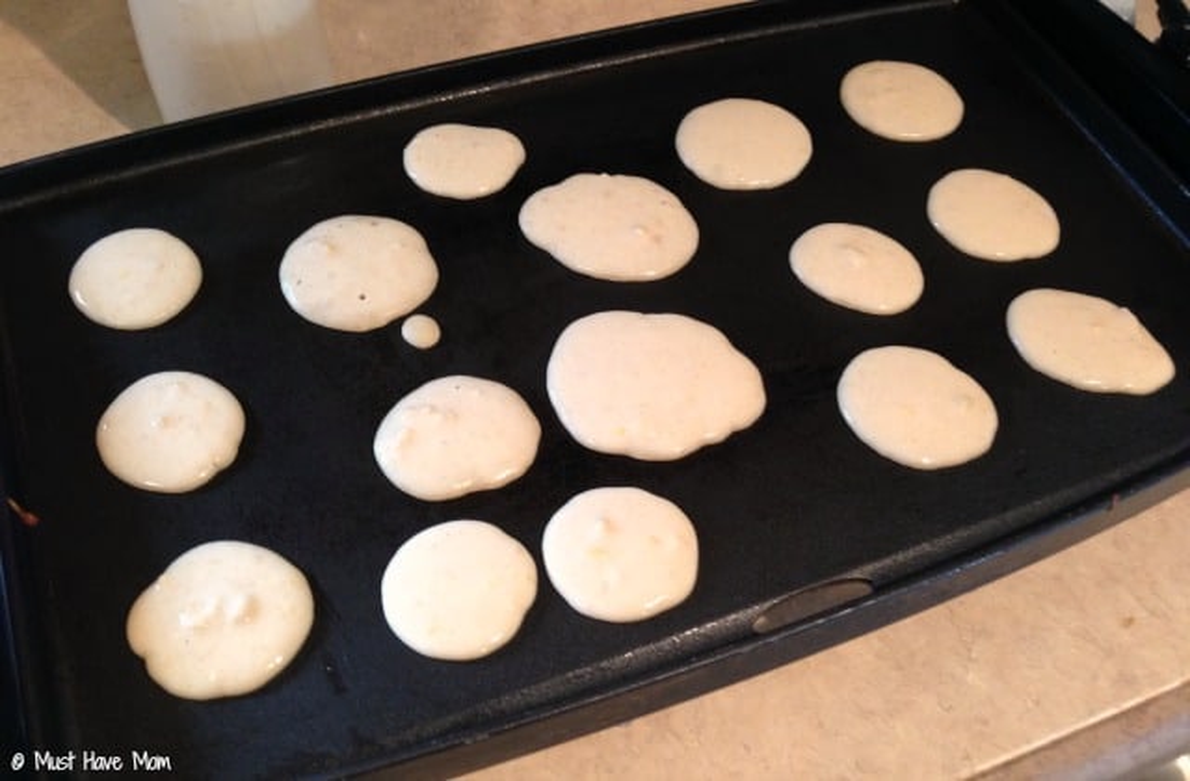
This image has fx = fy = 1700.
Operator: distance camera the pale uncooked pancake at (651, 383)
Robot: About 82.3 centimeters
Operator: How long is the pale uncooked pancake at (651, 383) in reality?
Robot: About 10.5 centimeters
